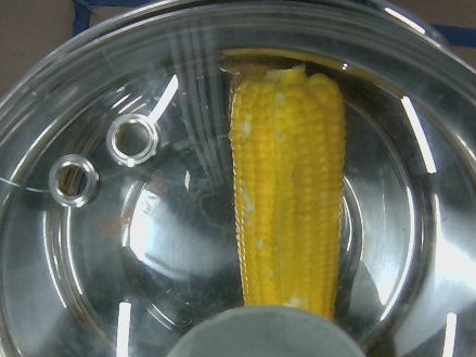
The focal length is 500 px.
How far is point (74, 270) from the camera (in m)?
0.266
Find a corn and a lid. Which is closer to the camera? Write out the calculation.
Corn: at (287, 114), depth ~ 20.3 cm
Lid: at (80, 246), depth ~ 26.6 cm
Comparison: 20.3 < 26.6
Closer: corn
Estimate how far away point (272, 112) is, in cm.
20.5
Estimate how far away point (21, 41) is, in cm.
28.6
